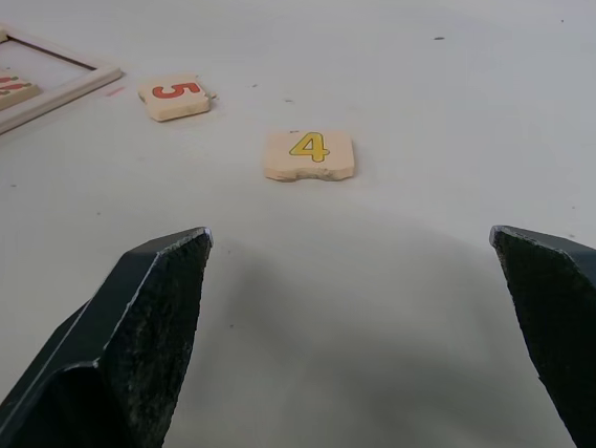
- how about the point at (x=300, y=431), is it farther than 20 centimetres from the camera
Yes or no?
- no
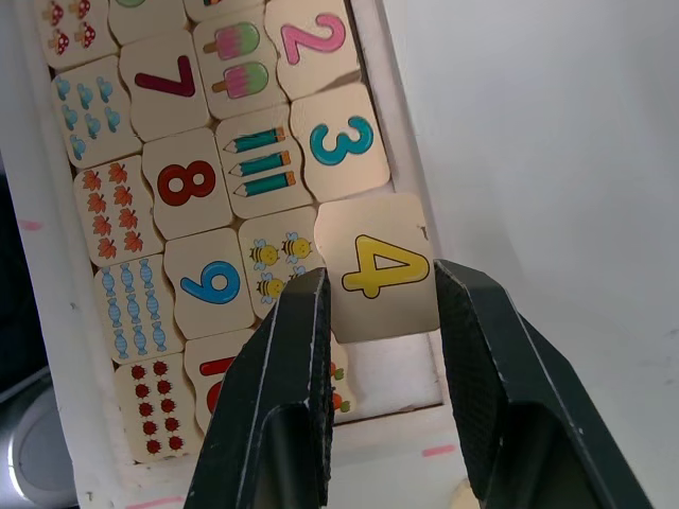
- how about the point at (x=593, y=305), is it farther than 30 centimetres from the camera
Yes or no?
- no
